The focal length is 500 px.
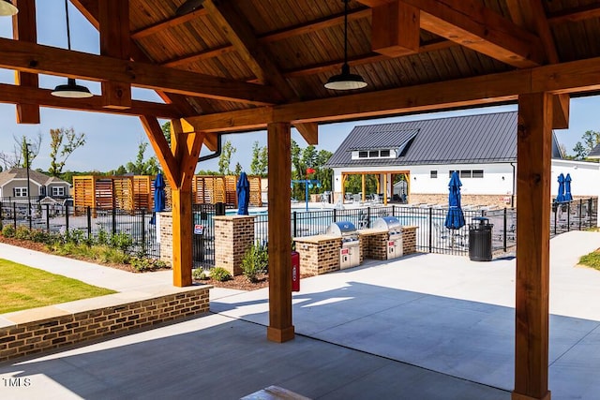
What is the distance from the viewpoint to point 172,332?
7.83 meters

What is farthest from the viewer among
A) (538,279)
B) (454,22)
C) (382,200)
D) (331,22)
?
(382,200)

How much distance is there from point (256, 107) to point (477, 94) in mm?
3421

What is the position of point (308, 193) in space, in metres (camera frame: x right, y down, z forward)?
(0.84, -0.62, 47.72)

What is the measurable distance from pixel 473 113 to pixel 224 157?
26212 millimetres

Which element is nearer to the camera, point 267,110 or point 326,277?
point 267,110

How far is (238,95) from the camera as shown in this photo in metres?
6.75

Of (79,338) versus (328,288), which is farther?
(328,288)

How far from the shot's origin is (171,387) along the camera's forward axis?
5.75 metres

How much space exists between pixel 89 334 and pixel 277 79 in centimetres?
462

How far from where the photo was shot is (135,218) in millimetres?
26266

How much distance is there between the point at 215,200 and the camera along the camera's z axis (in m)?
37.3

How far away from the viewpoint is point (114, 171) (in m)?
65.6

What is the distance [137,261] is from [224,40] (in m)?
7.42

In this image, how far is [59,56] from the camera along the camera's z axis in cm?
511

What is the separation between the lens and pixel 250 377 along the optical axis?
19.7ft

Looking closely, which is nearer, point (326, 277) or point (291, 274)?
point (291, 274)

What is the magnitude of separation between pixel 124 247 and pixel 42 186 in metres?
44.1

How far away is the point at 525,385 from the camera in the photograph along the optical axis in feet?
16.8

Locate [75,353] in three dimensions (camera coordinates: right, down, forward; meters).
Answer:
(-3.06, 2.09, 6.85)

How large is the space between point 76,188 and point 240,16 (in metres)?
30.6

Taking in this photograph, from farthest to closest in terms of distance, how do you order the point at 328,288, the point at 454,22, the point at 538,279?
the point at 328,288
the point at 538,279
the point at 454,22

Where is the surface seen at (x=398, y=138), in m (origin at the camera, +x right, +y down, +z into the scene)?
(7.95, -4.98, 40.47)
